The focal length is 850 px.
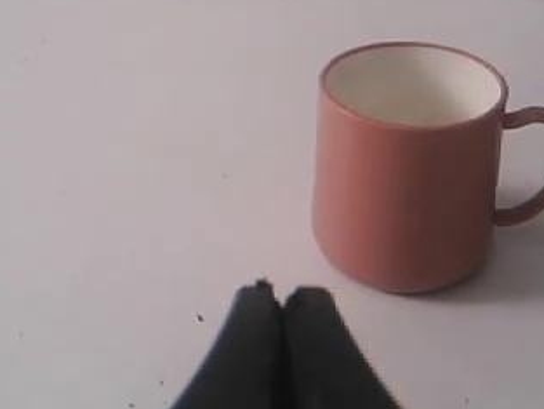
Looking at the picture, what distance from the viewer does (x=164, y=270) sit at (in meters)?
0.404

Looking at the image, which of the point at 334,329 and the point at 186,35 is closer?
the point at 334,329

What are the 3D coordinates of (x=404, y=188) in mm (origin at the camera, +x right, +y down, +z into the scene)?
(54, -7, 353)

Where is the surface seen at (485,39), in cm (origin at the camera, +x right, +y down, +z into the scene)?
(15.4, -11.9, 60.9)

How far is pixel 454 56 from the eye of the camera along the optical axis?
0.392 meters

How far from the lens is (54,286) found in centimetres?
39.6

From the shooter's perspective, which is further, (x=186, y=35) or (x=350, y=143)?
(x=186, y=35)

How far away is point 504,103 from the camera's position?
0.359 metres

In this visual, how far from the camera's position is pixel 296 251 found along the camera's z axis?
0.416 m

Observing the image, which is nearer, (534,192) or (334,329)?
(334,329)

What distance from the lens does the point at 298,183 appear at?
463mm

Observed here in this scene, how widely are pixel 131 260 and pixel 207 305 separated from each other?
0.162 ft

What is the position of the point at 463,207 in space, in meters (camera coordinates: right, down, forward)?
(0.081, 0.001, 0.365)

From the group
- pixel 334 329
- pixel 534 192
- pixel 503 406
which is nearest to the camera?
pixel 334 329

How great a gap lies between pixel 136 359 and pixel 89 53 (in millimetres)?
301

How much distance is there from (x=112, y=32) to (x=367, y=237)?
0.331 meters

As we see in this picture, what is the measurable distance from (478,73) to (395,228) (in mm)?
83

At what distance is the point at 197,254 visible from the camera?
1.357 ft

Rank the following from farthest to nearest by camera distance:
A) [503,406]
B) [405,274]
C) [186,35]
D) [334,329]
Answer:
[186,35] > [405,274] > [503,406] > [334,329]

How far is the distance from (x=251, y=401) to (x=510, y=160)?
42.0 centimetres

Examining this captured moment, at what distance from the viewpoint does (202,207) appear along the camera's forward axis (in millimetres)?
445

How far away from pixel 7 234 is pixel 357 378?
0.363m

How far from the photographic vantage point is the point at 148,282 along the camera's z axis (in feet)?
1.305
